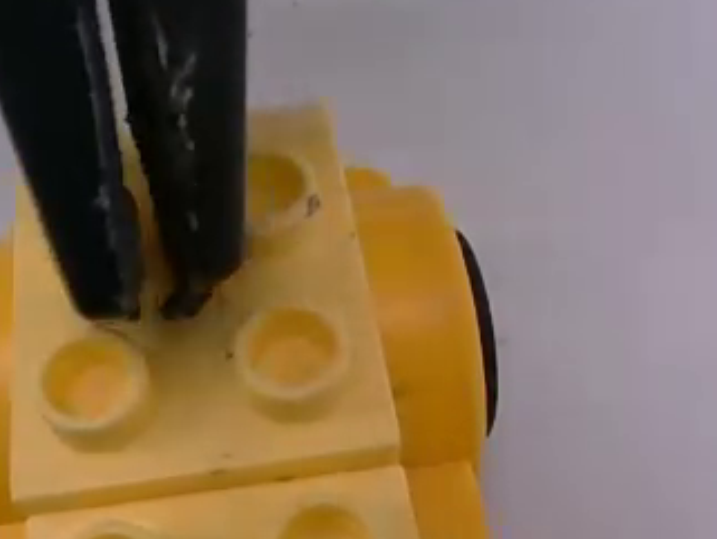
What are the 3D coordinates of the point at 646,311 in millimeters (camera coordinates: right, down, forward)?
(40, 6, 125)

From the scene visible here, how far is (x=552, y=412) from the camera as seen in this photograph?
117mm

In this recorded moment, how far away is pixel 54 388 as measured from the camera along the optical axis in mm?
73

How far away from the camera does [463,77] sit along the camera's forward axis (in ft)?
0.489

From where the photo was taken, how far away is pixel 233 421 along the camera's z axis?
7.2 centimetres

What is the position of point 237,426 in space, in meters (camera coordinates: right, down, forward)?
(-0.010, 0.013, 0.072)

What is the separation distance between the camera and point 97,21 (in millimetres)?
55

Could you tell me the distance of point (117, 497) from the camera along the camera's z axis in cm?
7.0

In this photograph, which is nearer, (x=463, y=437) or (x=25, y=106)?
(x=25, y=106)

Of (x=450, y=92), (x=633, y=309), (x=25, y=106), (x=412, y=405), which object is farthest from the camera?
(x=450, y=92)

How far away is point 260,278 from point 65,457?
23 millimetres

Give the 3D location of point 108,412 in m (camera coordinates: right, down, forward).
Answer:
(-0.021, 0.012, 0.070)

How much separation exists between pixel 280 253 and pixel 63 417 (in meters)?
0.024

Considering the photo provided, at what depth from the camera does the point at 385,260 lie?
0.089 metres

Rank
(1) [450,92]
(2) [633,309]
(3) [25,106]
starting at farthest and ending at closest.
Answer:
(1) [450,92]
(2) [633,309]
(3) [25,106]

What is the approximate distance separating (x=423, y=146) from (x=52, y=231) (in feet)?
0.288

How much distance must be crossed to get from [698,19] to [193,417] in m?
0.124

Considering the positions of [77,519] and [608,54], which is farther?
[608,54]

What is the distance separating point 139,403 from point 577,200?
0.085 meters

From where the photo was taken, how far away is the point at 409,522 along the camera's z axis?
0.071 metres

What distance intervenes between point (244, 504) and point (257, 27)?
104 mm

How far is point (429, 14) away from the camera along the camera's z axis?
15.7 centimetres
